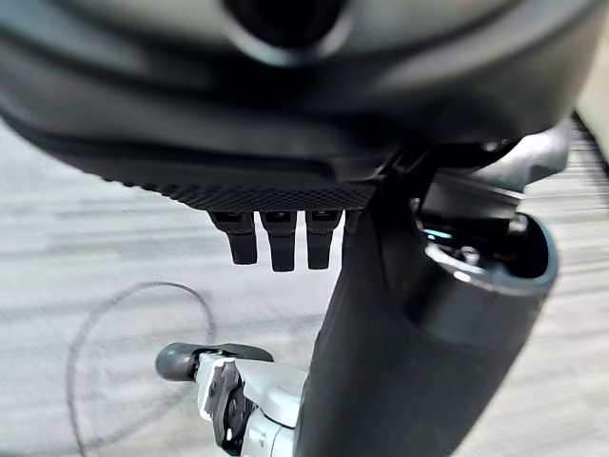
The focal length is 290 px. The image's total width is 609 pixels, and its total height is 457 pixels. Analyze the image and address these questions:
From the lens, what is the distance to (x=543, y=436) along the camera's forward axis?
63.2 centimetres

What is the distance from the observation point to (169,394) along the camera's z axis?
1.819ft

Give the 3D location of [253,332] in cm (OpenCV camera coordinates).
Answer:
(-13.6, 19.6, 60.7)

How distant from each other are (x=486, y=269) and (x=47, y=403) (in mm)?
772

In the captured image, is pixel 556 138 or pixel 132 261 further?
pixel 132 261

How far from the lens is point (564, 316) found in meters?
0.722

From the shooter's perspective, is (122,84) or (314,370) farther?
(314,370)

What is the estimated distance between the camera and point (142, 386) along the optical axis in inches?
21.79

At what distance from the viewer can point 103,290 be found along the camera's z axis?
0.599 meters

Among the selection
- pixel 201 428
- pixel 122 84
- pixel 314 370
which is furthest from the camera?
pixel 201 428

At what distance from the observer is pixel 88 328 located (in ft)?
1.881

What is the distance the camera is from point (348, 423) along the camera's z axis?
0.069 m

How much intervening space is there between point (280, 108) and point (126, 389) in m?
0.686

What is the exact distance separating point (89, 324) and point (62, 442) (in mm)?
207

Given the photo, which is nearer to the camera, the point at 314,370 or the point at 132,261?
the point at 314,370

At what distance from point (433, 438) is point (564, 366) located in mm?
880

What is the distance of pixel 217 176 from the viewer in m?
0.066

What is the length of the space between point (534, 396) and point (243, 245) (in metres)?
0.807

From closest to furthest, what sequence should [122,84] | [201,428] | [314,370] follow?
1. [122,84]
2. [314,370]
3. [201,428]

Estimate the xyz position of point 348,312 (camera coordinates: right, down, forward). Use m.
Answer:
(0.007, 0.017, 0.066)

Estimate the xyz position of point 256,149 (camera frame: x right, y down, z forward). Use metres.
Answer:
(-0.012, -0.018, 0.058)

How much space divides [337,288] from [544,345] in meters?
0.856

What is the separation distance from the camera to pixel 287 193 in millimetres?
78
